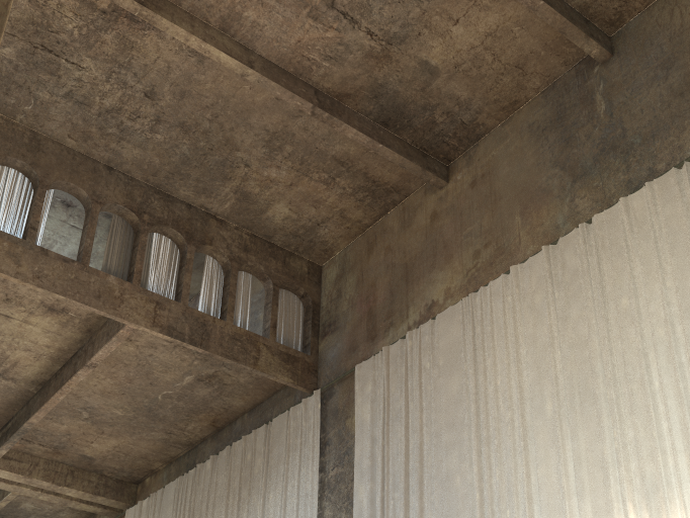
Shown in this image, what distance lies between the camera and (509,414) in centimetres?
1118

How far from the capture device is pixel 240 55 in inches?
510

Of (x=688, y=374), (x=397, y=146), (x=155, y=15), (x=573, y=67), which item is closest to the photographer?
(x=688, y=374)

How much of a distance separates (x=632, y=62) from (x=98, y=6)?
7175 millimetres

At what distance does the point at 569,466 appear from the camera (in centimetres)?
1011

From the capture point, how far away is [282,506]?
14.6 m

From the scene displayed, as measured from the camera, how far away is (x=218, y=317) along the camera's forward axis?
15.4 m

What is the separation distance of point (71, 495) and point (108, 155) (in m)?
8.90

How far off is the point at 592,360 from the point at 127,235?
26.7 feet

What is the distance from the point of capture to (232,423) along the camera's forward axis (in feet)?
58.1

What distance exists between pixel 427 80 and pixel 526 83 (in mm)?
1442

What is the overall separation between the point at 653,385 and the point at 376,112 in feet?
20.9

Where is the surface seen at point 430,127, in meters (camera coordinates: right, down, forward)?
(1.32, -1.99, 14.33)

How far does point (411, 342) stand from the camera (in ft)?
44.4

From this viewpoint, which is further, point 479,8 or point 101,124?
point 101,124

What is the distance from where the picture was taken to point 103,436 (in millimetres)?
18405

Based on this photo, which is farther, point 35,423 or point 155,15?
point 35,423

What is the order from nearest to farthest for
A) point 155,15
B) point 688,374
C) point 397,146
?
point 688,374 → point 155,15 → point 397,146

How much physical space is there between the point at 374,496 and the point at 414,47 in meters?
6.43

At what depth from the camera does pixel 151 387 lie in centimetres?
1666

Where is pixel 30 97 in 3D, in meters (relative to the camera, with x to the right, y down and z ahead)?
(-4.80, -2.43, 13.93)

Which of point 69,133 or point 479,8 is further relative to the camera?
point 69,133

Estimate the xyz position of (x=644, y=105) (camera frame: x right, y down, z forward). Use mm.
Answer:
(3780, -1892, 11830)
